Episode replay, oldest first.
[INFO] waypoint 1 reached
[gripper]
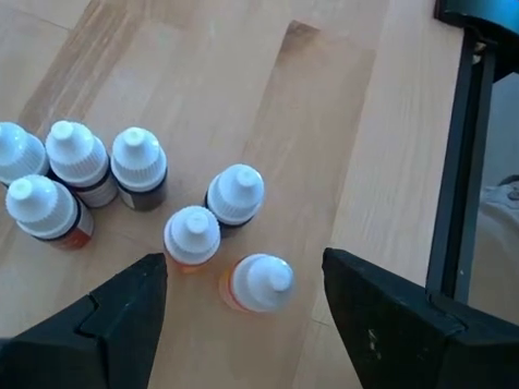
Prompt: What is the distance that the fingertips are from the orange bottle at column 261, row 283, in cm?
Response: 1.3

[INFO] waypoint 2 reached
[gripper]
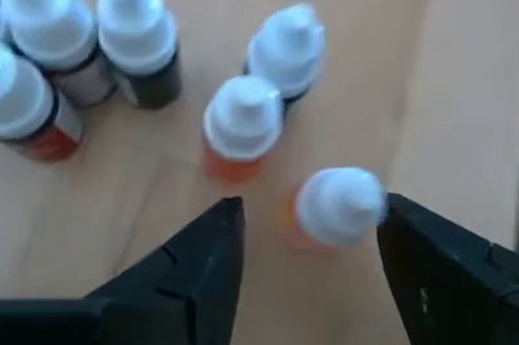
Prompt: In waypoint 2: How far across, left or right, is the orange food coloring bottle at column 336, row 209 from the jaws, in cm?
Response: right by 0.5

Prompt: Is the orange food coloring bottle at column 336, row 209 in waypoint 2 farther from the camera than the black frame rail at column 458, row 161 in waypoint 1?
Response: No

